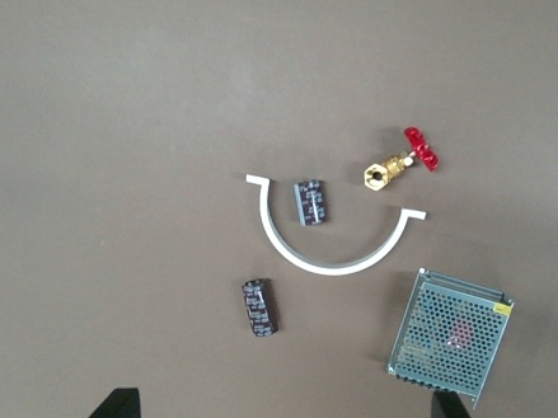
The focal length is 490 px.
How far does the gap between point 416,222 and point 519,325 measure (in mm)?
169

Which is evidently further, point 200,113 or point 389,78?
point 200,113

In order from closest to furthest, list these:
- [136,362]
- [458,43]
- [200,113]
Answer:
[458,43] < [200,113] < [136,362]

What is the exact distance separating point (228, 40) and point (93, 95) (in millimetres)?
167

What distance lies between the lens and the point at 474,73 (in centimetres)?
51.2

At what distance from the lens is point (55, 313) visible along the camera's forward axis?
2.035 ft

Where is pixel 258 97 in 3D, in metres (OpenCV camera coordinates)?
(-0.021, -0.122, 0.551)

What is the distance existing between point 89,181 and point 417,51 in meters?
0.397

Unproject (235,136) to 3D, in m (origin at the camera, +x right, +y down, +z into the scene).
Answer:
(-0.047, -0.080, 0.560)

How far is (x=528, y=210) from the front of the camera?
1.706 ft

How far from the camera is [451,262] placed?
1.770 feet

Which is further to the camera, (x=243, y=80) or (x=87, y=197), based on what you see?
(x=87, y=197)

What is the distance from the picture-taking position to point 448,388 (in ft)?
1.723

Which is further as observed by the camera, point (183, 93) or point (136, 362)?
point (136, 362)

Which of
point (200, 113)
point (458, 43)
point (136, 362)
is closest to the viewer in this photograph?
point (458, 43)

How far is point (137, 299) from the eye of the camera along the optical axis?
0.602m

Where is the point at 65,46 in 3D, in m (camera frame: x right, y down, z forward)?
(-0.238, -0.182, 0.577)

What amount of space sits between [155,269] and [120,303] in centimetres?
6.3

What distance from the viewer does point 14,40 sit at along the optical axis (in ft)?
1.918

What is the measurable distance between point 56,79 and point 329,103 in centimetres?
31.1

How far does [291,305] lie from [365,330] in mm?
91

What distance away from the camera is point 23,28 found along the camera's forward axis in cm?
58.1

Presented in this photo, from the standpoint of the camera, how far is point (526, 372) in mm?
542
